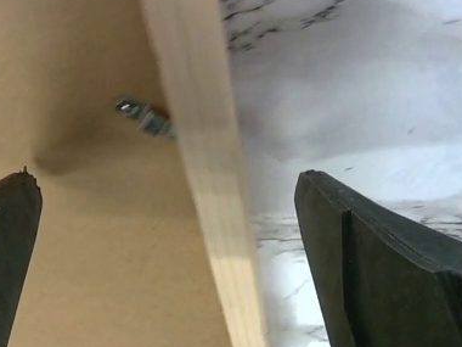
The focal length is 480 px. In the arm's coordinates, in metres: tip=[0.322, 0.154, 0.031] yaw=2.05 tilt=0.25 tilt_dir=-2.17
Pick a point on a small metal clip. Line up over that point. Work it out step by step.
Small metal clip: at (152, 123)
Going straight down, the gripper lands at: (174, 150)
Gap right in the picture ≈ -0.007 m
Gap up in the picture ≈ 0.011 m
Picture right, in the arm's axes = (cos(yaw), sin(yaw)) = (cos(2.05), sin(2.05)) = (-0.461, 0.887)
Picture up, in the arm's axes = (-sin(yaw), cos(yaw)) = (-0.887, -0.461)
Move = gap right × picture right + gap up × picture up = -0.007 × (-0.461, 0.887) + 0.011 × (-0.887, -0.461) = (-0.007, -0.011) m
New position = tip + move = (0.322, 0.154) + (-0.007, -0.011) = (0.315, 0.143) m
Distance to move = √((-0.007)² + (-0.011)²) = 0.013 m
Lined up already (within 0.02 m)? 0.013 < 0.02, so yes
